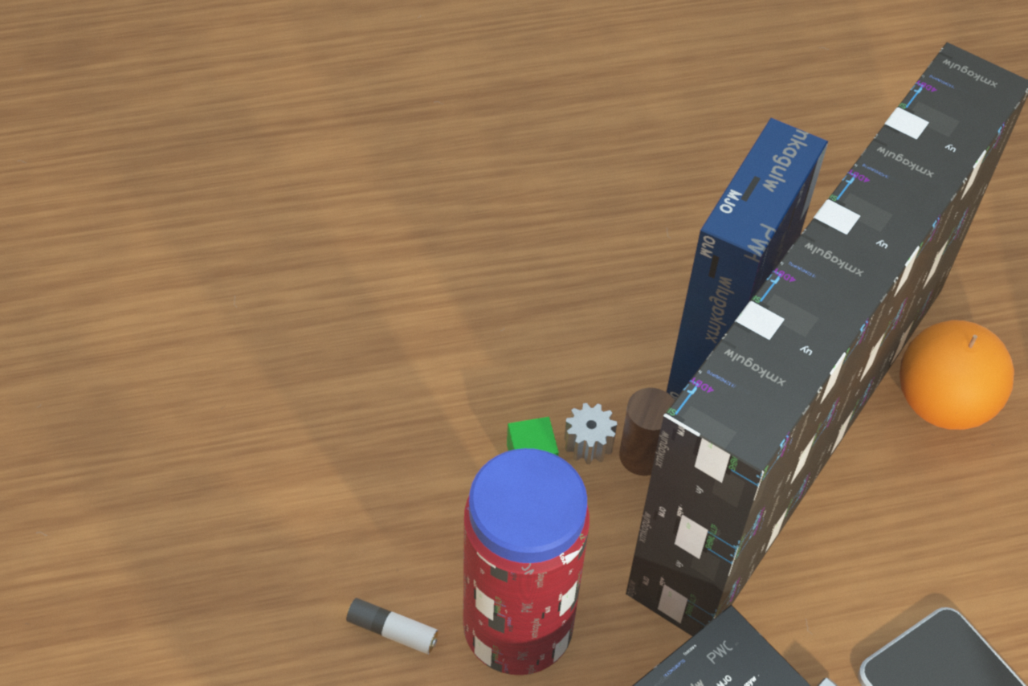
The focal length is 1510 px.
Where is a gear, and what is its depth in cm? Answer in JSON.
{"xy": [589, 433], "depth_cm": 89.7}
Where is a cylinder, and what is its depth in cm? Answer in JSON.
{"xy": [643, 429], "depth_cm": 86.4}
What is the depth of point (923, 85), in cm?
82.7
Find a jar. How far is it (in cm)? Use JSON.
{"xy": [523, 560], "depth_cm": 71.6}
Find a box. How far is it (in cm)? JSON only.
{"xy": [745, 240], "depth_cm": 77.8}
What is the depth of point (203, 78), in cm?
107.9
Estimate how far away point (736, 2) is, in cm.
114.0
